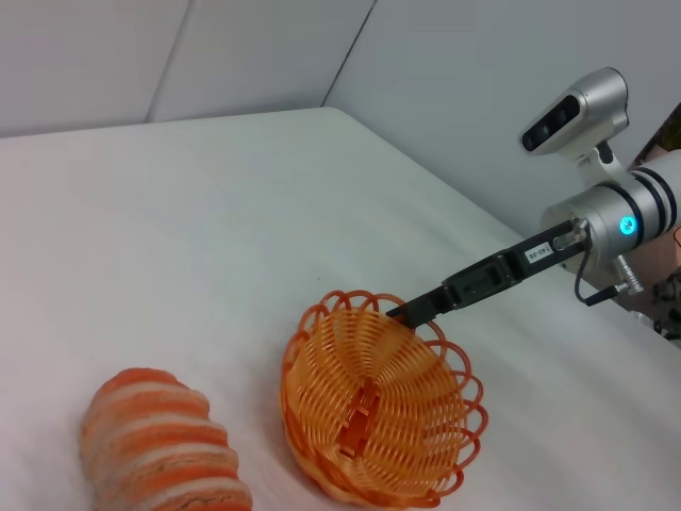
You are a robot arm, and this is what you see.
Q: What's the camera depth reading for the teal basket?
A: Not in view
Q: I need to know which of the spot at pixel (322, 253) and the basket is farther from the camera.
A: The spot at pixel (322, 253)
